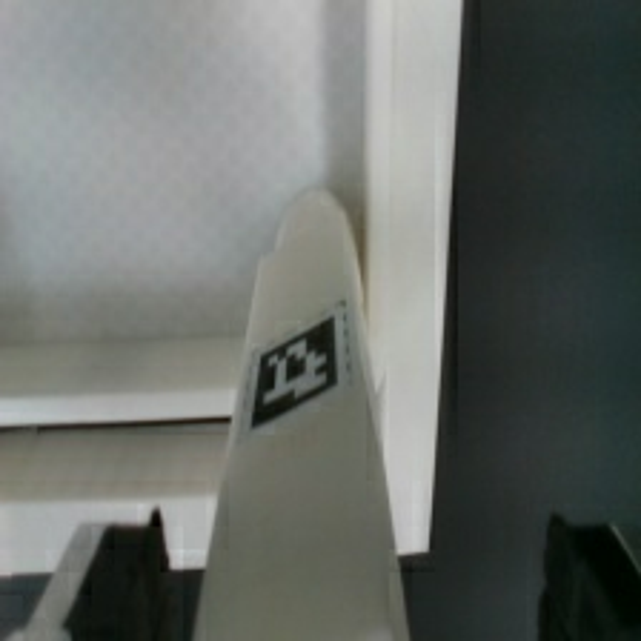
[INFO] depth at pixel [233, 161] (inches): 7.0
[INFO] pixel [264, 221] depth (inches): 7.2
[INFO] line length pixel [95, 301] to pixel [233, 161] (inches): 2.7
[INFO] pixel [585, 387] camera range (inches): 8.0
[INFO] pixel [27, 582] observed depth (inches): 8.9
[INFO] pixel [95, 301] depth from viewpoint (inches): 7.5
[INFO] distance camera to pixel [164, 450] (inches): 7.6
